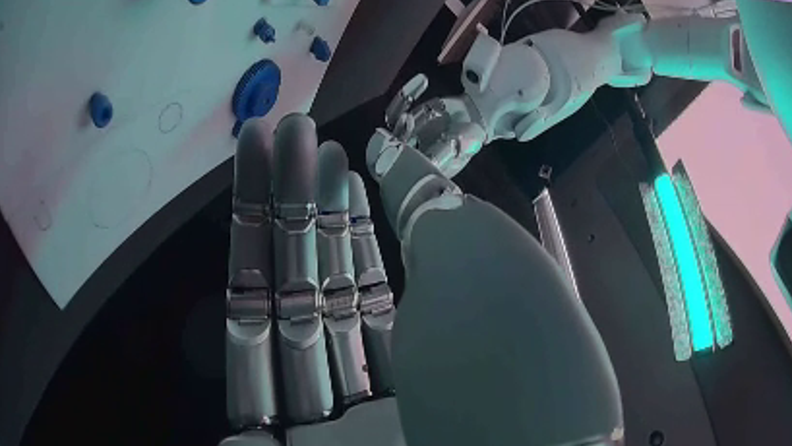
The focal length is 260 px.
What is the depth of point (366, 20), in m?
0.352
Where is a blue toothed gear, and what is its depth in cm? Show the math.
Location: (256, 92)
Opposite edges: (242, 121), (272, 61)
Span in pixels = sqrt((272 - 242)^2 + (121 - 61)^2) = 67 px
Actual span: about 6.1 cm
Depth = focal length * actual span / span in pixels = 260 * 6.1 / 67 = 23.7 cm
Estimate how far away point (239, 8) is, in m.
0.144
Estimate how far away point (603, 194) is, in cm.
190.1
